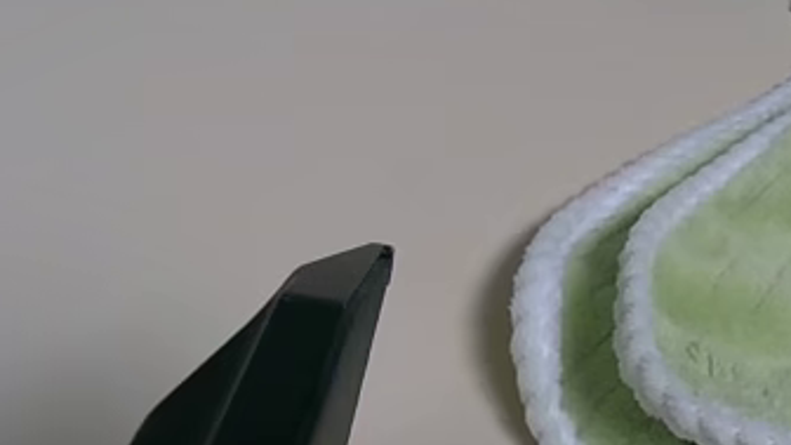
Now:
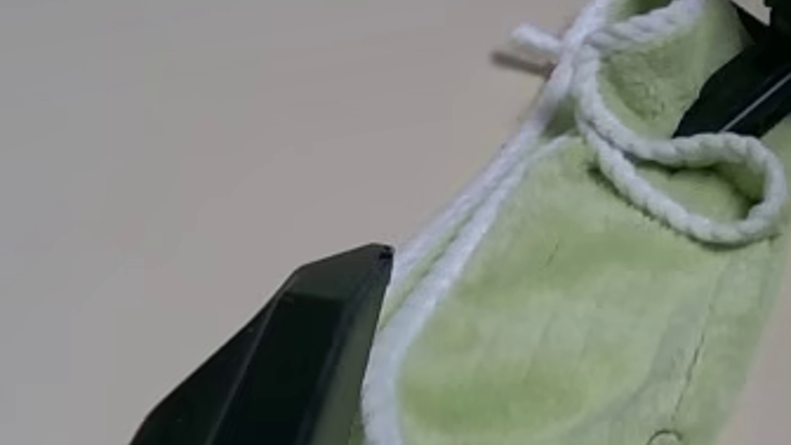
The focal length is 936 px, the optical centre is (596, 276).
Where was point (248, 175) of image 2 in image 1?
[551, 21]
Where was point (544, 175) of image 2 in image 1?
out of view
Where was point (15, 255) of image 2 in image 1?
[342, 12]
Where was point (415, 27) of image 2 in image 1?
out of view
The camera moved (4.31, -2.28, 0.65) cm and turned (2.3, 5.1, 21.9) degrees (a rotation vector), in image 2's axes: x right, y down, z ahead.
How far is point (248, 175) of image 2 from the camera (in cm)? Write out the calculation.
Same point in image 1: (551, 21)
Lens distortion: small
Without the rotation = (551, 21) rotated by (-2.3, -5.1, -21.9) degrees = (384, 108)
Shift in x = 384 - 248 = 136 px
Pixels from centre = 384 - 596 = -212 px
Depth = (focal length · move right - pixels from centre · move ahead) / shift = (936 · 4.31 - (-212) · 0.65) / 136 = (4034.16 - (-137.8)) / 136 = 4171.96 / 136 = 30.7 cm
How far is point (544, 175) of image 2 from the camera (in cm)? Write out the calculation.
Same point in image 1: out of view, so can't triangulate
Estimated depth ≈ 31.0 cm
